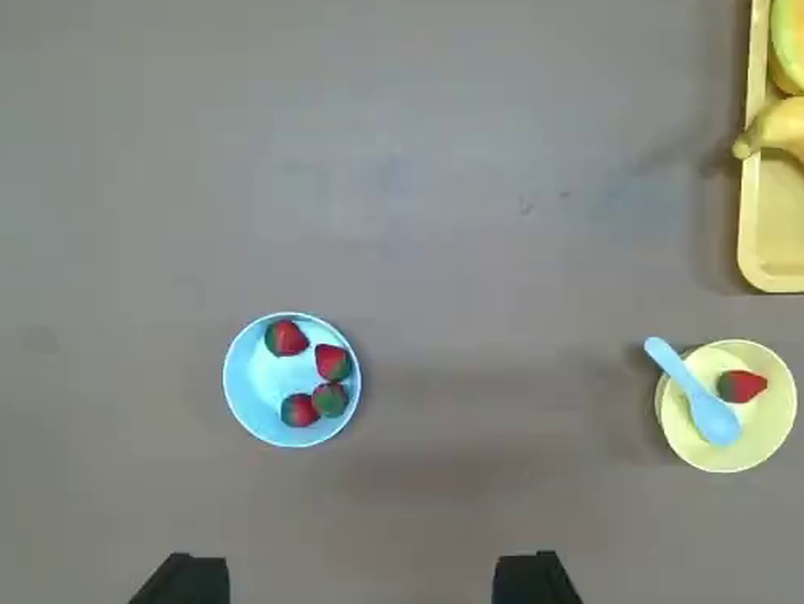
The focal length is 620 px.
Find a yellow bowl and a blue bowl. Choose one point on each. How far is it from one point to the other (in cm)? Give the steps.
Yellow bowl: at (727, 404), depth ≈ 57.0 cm
Blue bowl: at (292, 379), depth ≈ 57.6 cm
Offset in the image plane ≈ 40.2 cm
Depth offset = 57.6 - 57.0 = 0.6 cm
Straight-line distance = √(offset in the image plane² + depth offset²) = √(40.2² + 0.6²) = 40.2 cm
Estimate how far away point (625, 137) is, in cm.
54.2
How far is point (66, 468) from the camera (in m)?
0.607
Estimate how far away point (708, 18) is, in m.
0.524
